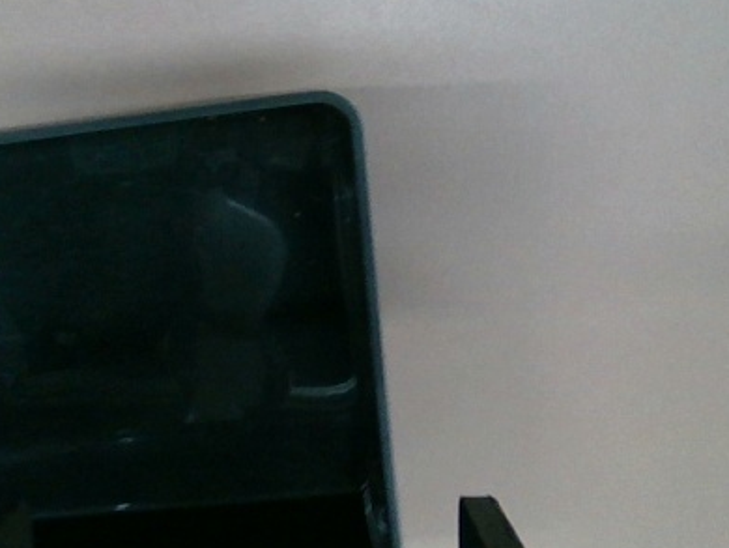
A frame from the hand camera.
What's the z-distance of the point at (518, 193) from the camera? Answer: The distance between the lens and the point at (518, 193) is 14.2 in.
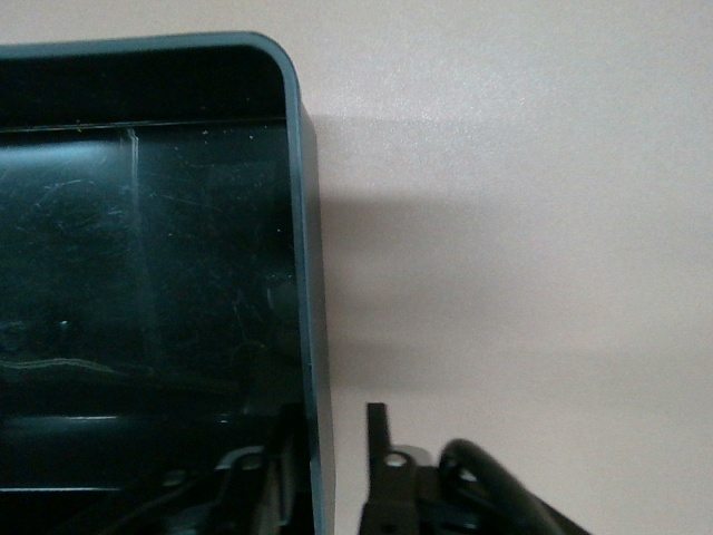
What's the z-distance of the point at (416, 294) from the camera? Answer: The distance between the lens and the point at (416, 294) is 9.1 in.
